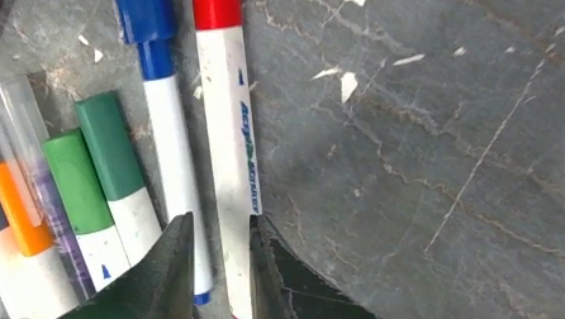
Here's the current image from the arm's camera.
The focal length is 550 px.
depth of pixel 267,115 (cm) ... 15.8
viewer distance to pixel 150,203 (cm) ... 16.4
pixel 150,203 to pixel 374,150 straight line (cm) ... 6.8
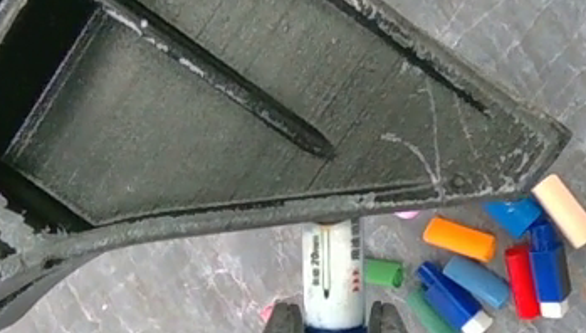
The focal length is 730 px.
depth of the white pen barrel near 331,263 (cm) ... 12.5
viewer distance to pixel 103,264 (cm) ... 49.9
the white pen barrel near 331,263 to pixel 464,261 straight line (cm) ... 21.0
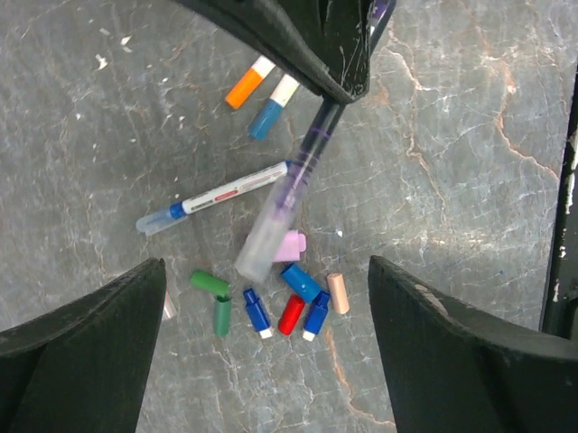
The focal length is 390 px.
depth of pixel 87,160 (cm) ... 30.6
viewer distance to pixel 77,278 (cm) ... 32.2
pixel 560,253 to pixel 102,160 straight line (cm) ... 36.4
